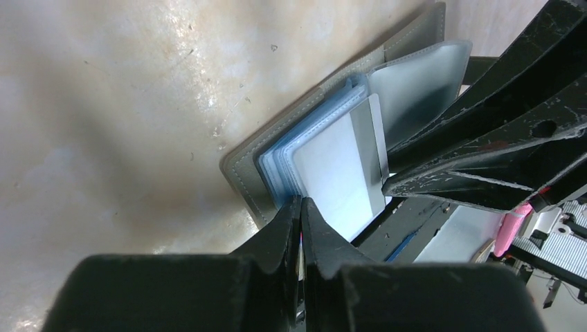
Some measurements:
[INFO] nearer of the surface at column 340, row 106 and the surface at column 31, row 100: surface at column 31, row 100
[INFO] the surface at column 521, row 14 observed depth (cm): 29.9
[INFO] the surface at column 15, row 25 depth value (cm): 6.8
[INFO] lens-to-surface at column 59, row 272 distance (cm): 9.4
